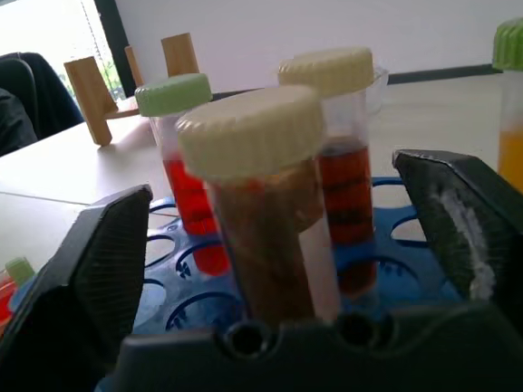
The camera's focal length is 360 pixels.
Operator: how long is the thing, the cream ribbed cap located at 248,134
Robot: ~3 centimetres
